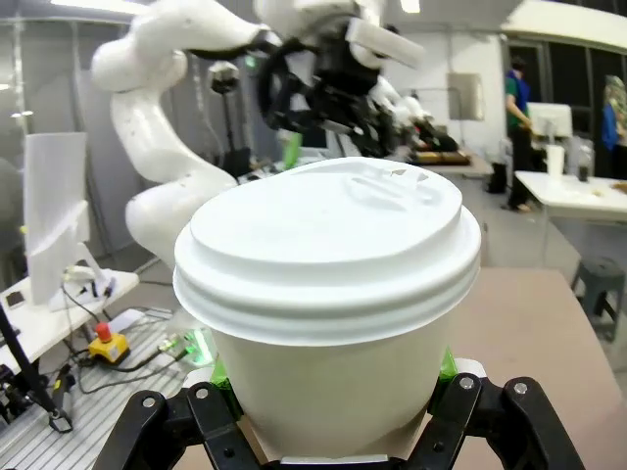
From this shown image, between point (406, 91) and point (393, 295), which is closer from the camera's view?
point (393, 295)

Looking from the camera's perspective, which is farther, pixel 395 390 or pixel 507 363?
pixel 507 363

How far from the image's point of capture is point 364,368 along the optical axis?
2.98 inches

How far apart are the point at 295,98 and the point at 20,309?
103.6 cm

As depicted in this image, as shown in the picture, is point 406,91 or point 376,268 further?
point 406,91

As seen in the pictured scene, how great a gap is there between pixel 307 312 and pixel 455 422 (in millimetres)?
54

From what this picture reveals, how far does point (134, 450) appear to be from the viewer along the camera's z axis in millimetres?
74

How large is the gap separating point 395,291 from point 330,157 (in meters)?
3.000

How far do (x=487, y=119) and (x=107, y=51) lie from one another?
6.267 metres

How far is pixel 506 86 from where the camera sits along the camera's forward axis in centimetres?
342.8

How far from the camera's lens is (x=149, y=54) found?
0.571 meters

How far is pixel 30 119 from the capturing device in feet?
6.902

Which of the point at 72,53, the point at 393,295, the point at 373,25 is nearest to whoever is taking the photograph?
the point at 393,295

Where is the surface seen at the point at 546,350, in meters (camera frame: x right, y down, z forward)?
(0.360, 0.165, 0.454)

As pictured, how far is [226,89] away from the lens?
2077 mm

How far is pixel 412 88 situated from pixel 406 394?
257.19 inches

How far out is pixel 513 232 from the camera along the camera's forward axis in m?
3.092

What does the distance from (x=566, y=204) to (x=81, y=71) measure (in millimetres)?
3647

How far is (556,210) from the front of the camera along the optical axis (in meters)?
1.176

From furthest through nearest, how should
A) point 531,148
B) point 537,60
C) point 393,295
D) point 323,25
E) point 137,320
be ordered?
point 537,60
point 531,148
point 137,320
point 323,25
point 393,295

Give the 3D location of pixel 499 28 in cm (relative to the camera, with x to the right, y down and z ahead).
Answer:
(315.3, -364.9, 469.9)

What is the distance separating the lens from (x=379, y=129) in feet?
1.356

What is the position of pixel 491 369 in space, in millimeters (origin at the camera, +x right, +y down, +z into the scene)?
(255, 181, 447)
